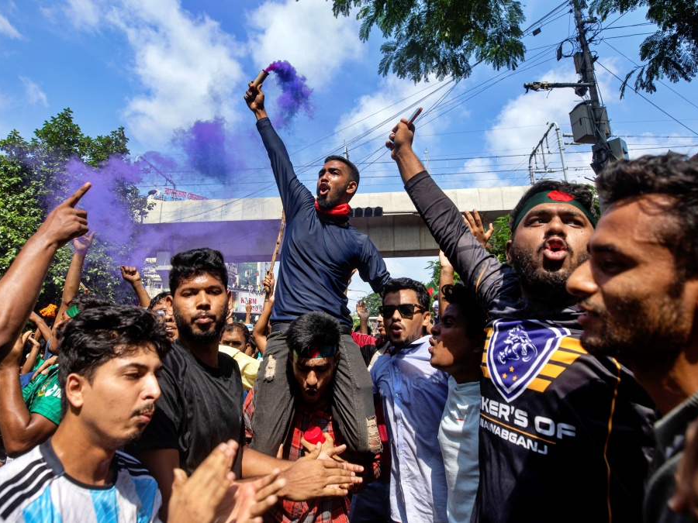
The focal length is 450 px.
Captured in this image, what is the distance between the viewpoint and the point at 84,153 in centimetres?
1662

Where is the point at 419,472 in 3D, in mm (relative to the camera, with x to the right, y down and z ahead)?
(486, 1447, 3096)

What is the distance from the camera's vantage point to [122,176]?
670 inches

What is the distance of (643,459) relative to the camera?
160 cm

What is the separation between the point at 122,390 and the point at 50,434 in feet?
4.02

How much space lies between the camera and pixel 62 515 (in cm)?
161

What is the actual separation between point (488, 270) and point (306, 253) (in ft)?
4.89

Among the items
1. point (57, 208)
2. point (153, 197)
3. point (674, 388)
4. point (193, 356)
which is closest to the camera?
point (674, 388)

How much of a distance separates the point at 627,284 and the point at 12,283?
2.09 meters

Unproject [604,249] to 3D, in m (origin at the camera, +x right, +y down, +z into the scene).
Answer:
(0.71, -0.03, 1.26)

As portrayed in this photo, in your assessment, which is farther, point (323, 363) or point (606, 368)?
point (323, 363)

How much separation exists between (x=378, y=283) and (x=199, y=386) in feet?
5.54

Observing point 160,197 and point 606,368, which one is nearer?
point 606,368

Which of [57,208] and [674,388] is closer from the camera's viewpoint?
[674,388]

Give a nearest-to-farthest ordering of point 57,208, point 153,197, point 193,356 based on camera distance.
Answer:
point 57,208 → point 193,356 → point 153,197

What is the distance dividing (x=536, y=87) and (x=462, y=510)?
10447 millimetres

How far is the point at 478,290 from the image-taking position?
2.33 meters

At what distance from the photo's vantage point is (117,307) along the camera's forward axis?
2.12 metres

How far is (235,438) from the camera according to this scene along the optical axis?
2663 millimetres

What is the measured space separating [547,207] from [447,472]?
1.62 m

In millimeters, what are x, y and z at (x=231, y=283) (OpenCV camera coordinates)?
(-16610, 3174, 63107)

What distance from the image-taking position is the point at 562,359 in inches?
70.9

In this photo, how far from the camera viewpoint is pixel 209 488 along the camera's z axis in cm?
146
